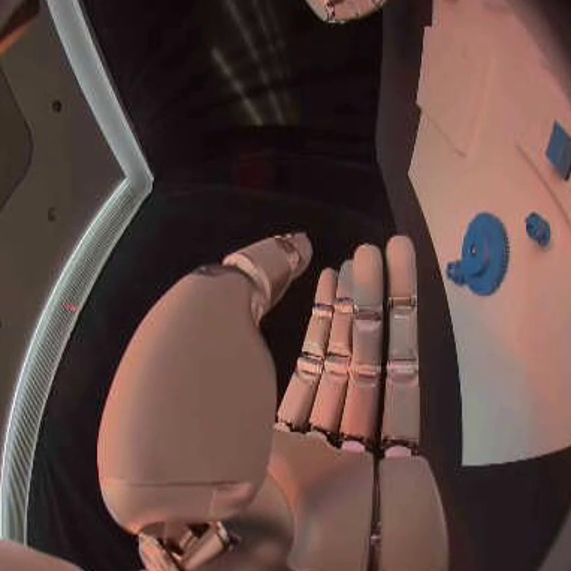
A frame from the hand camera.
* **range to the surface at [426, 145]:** 10.5 inches
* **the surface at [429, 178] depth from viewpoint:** 10.7 inches
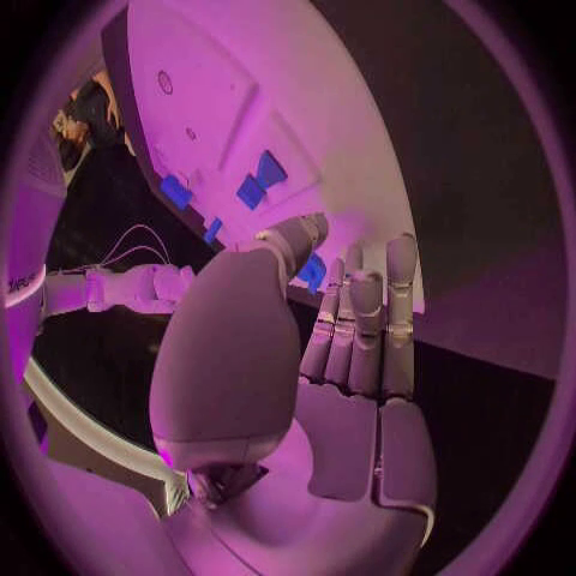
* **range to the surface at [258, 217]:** 7.8 inches
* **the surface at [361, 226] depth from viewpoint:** 4.8 inches
